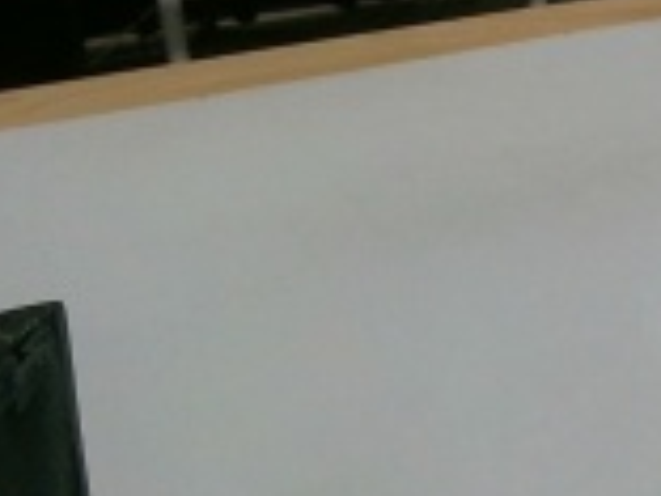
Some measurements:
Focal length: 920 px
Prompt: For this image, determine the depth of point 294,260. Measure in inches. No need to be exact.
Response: 13 in

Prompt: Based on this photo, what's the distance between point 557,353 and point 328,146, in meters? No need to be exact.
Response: 0.16 m

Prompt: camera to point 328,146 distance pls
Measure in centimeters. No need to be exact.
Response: 40 cm

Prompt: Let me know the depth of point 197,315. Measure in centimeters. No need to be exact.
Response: 31 cm

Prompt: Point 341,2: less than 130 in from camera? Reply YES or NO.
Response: YES

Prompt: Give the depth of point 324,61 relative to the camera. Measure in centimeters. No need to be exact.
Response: 53 cm

